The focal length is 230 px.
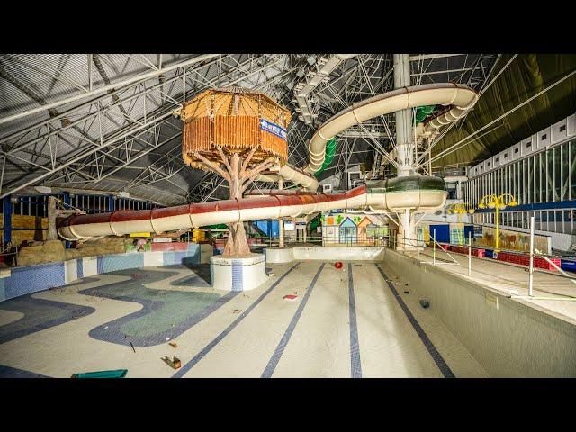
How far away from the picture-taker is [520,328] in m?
3.51

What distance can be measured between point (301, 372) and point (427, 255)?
9251 millimetres

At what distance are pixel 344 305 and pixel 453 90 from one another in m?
11.0

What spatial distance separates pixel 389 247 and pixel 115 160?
21.2 meters

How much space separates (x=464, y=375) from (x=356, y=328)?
7.50 ft

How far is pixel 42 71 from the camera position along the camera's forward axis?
823 centimetres

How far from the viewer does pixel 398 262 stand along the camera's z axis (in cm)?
1209

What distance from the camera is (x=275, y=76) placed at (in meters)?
15.8

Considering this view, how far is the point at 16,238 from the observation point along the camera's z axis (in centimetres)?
1463

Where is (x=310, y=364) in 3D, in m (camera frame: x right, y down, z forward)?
(0.43, 2.77, 4.38)

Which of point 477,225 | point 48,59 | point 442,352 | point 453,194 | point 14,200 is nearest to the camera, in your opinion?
point 442,352

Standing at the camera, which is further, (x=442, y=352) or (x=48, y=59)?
(x=48, y=59)

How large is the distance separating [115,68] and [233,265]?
9.47 metres

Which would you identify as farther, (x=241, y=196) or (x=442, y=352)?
(x=241, y=196)

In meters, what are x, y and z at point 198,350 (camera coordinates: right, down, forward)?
(-1.90, 2.86, 4.99)

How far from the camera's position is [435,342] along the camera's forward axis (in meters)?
5.16

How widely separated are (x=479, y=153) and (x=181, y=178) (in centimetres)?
2937

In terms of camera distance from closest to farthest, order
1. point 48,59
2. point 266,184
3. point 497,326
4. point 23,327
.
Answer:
point 497,326 → point 23,327 → point 48,59 → point 266,184

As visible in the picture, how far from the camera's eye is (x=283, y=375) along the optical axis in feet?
13.4

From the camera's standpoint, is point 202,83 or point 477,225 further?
point 477,225

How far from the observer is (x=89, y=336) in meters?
5.72

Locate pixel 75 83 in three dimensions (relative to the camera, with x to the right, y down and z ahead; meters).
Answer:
(-7.90, -4.93, 8.71)

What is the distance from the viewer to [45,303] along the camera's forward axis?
320 inches
